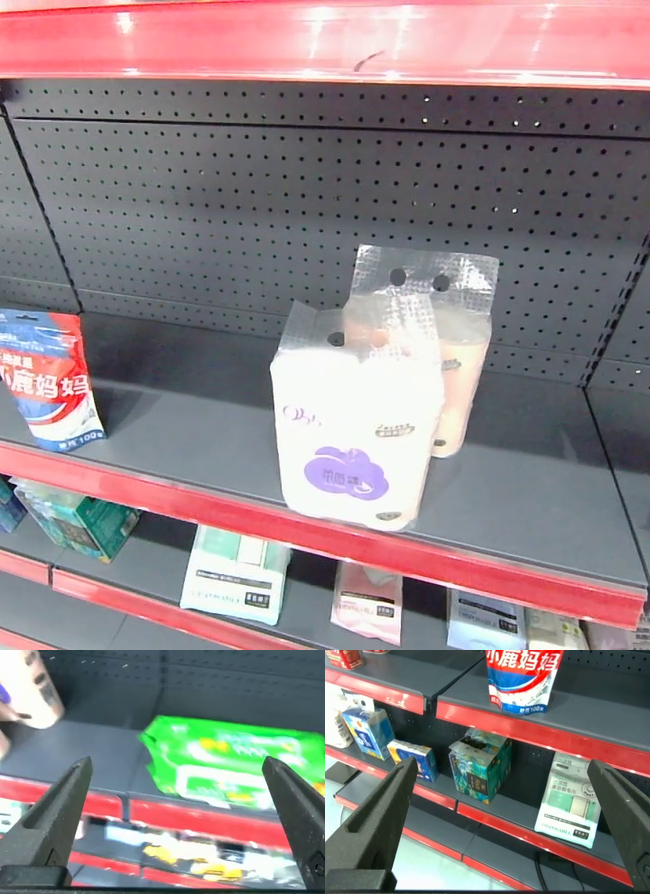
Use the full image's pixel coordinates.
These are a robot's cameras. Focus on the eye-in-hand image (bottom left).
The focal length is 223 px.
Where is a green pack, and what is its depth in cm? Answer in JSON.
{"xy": [234, 765], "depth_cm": 25.8}
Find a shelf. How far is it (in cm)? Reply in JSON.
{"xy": [85, 741], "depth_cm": 40.6}
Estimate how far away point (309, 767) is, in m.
0.24
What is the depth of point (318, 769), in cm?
24.3
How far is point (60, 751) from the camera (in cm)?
39.3
